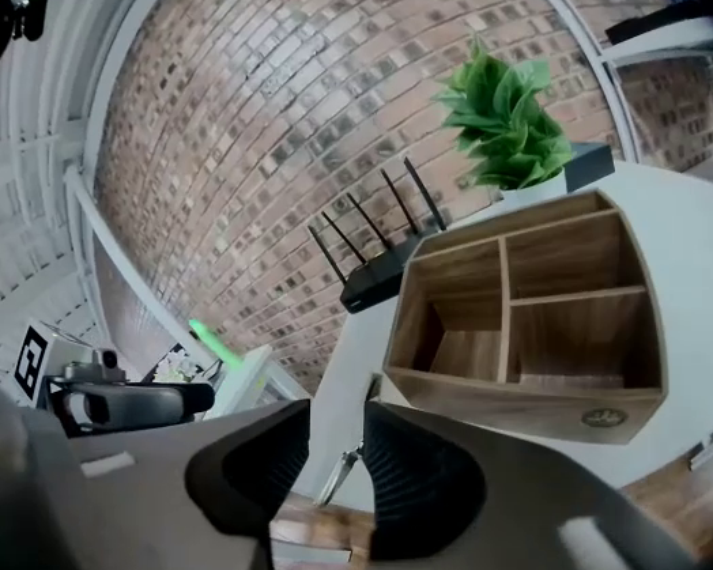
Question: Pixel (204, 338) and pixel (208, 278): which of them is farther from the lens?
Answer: Probably pixel (208, 278).

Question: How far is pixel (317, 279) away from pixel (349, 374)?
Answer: Approximately 19.3 inches.

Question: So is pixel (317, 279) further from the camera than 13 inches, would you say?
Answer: yes

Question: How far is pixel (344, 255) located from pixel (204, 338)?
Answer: Just about 21.5 inches.

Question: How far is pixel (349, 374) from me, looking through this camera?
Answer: 11.7 inches or so.

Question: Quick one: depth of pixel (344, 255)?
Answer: It's roughly 26.4 inches from the lens.

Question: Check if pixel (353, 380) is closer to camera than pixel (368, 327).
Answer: yes

